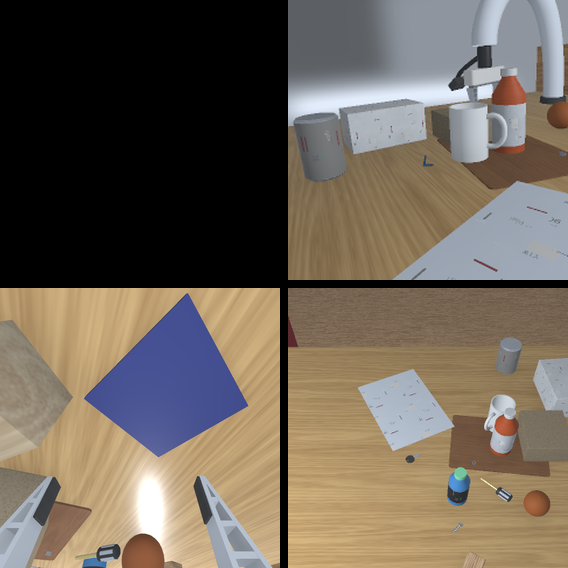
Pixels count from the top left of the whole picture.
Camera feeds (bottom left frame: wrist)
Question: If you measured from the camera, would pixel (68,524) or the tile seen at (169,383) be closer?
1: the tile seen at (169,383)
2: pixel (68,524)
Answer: 1

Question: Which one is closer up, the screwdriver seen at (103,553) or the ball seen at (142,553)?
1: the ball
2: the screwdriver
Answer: 1

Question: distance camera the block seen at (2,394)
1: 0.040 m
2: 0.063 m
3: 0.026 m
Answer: 2

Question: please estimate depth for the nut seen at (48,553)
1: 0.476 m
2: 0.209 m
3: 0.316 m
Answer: 3

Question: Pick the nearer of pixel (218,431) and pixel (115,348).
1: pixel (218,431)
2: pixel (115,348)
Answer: 2

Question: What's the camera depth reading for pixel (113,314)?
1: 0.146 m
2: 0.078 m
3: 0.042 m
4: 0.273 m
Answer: 2

